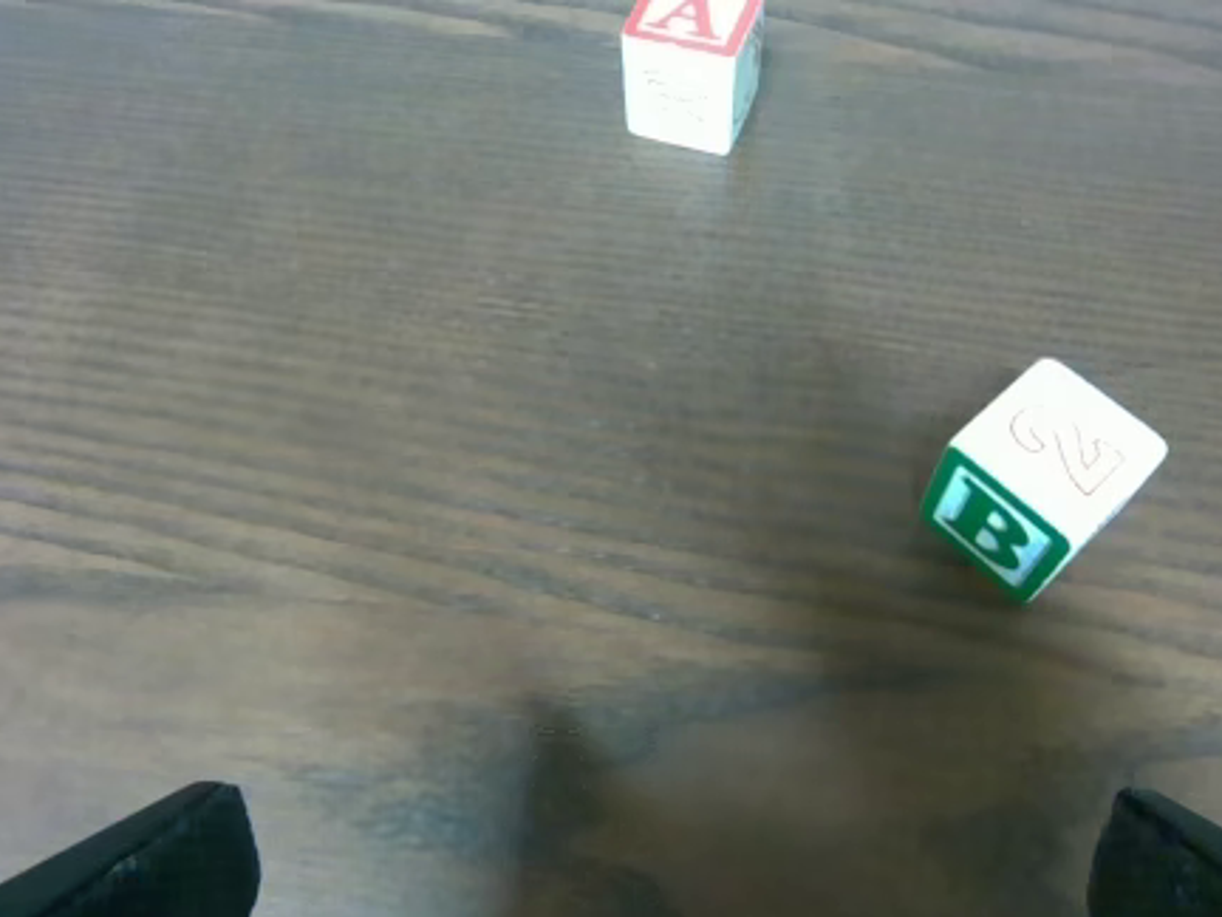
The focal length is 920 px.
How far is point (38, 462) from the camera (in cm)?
20.9
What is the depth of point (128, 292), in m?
0.231
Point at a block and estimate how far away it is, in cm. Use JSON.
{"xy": [1059, 454], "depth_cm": 17.2}
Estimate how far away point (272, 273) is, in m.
0.233
